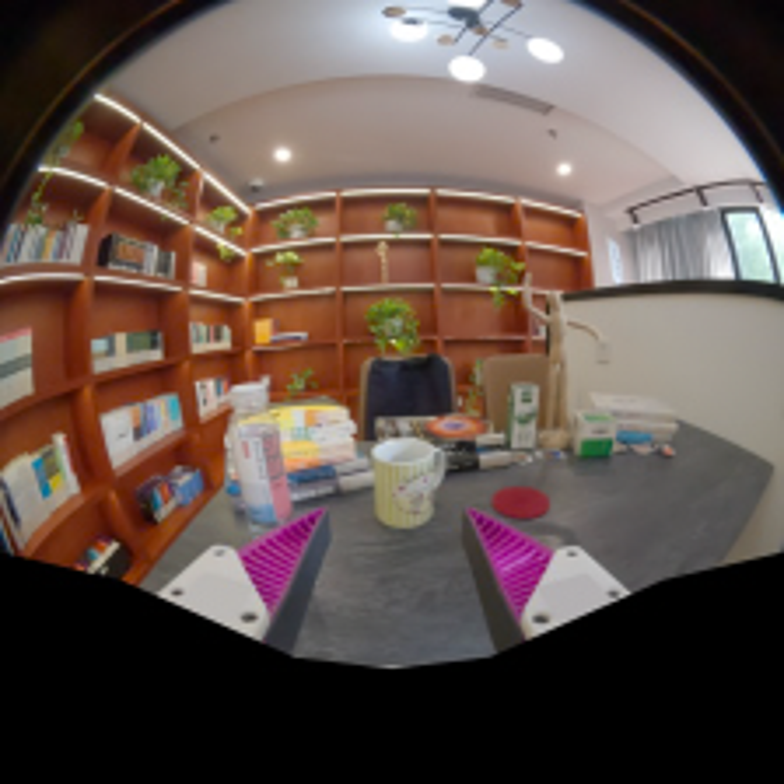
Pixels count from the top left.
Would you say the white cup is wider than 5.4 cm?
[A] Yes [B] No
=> [A]
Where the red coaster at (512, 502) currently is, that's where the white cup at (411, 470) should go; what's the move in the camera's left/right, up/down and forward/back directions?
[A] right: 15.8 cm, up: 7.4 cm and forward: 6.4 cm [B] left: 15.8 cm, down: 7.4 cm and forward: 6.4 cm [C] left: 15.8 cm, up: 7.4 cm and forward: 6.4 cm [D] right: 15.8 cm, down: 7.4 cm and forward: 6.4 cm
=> [D]
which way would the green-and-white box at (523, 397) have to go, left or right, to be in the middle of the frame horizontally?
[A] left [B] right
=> [A]
